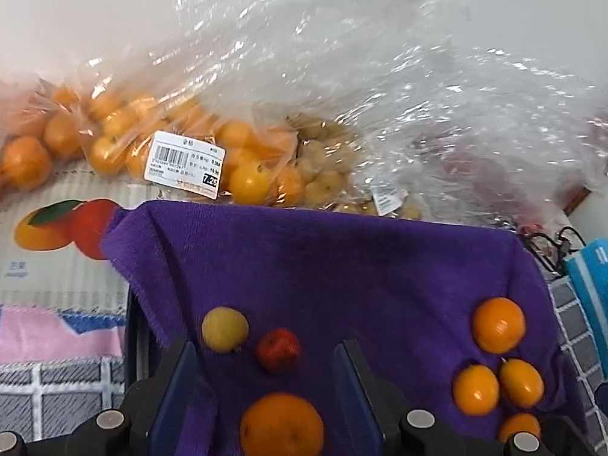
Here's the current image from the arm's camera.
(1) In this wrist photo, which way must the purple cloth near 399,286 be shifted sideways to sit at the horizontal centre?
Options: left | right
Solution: left
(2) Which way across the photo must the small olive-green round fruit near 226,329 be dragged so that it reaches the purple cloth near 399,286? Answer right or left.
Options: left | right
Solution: right
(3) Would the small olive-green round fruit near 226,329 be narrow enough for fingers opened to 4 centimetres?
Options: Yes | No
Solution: Yes
